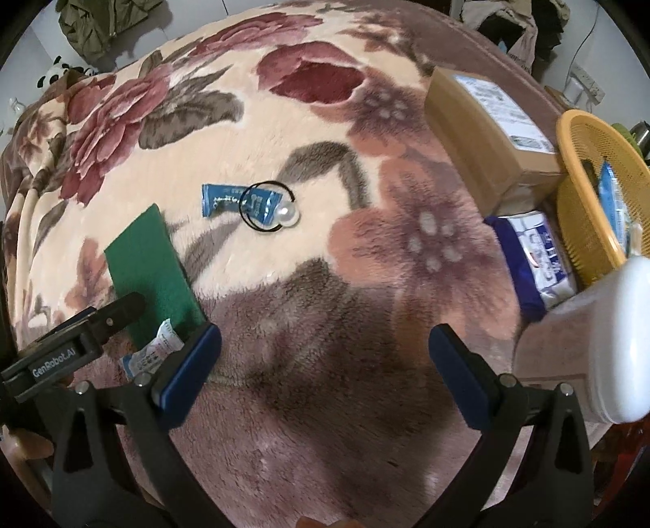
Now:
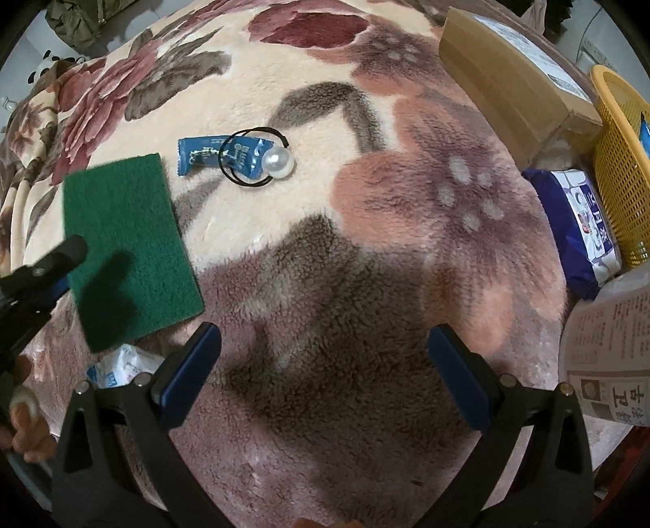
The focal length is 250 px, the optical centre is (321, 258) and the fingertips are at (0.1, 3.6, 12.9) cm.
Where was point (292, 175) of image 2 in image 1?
[297, 224]
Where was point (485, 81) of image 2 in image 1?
[458, 138]
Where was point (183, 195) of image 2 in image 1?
[206, 233]
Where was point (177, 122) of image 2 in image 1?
[195, 163]
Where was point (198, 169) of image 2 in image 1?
[219, 212]
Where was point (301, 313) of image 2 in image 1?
[304, 331]
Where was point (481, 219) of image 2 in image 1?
[441, 262]
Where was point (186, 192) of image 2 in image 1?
[209, 230]
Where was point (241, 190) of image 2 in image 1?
[256, 233]
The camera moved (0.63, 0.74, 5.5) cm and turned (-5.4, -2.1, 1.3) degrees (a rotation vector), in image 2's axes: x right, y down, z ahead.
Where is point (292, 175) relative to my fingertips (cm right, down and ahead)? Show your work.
In image 1: (297, 224)
Lens distortion: too large to triangulate
Depth: about 17.1 cm
Right of the camera: about -2.1 cm
Down from the camera: about -6.0 cm
From the fingertips = (right, down, depth) - fingertips = (-2.1, -6.0, 17.1) - (0.1, 3.6, 12.9) = (-2.2, -9.6, 4.2) cm
If I closed now, would that point be between the fingertips? no
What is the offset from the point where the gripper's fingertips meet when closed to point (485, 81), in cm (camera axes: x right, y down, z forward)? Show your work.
In image 1: (458, 138)
Lens distortion: too large to triangulate
Depth: about 14.2 cm
Right of the camera: about 14.5 cm
Down from the camera: about -15.7 cm
From the fingertips = (right, down, depth) - fingertips = (14.5, -15.7, 14.2) - (0.1, 3.6, 12.9) = (14.4, -19.3, 1.3) cm
If I closed now, would that point be between the fingertips? no
